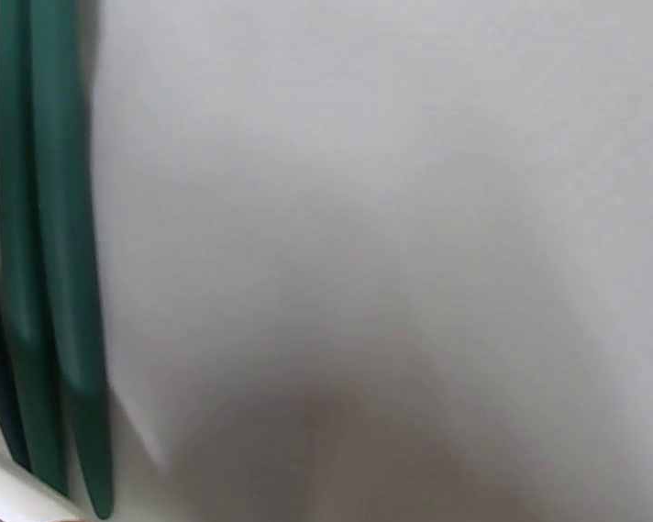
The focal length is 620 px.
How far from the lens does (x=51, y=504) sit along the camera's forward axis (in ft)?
0.350

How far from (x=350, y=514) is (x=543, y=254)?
0.051 meters

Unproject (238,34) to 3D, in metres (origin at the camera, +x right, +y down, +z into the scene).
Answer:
(-0.012, -0.031, 0.080)

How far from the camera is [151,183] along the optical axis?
3.54 inches

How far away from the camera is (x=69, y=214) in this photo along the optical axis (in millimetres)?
91

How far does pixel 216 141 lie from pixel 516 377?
0.054 meters

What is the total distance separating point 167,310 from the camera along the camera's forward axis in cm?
9.5

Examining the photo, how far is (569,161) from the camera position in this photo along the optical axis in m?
0.072

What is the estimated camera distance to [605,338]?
76 mm

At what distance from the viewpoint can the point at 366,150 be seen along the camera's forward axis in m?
0.079

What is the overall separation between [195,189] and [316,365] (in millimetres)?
31

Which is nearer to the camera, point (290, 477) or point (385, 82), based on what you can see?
point (385, 82)

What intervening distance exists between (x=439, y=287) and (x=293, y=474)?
0.040m

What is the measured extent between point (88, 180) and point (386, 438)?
6.1 centimetres

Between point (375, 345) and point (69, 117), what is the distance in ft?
0.186

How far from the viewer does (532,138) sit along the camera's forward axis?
0.073 metres

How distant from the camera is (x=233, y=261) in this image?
8.9 centimetres

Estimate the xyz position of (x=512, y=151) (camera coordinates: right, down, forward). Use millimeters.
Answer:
(24, -13, 74)

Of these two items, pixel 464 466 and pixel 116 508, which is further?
pixel 116 508

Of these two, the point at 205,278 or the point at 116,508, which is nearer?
the point at 205,278

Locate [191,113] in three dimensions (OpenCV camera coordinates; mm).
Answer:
(-19, -21, 85)
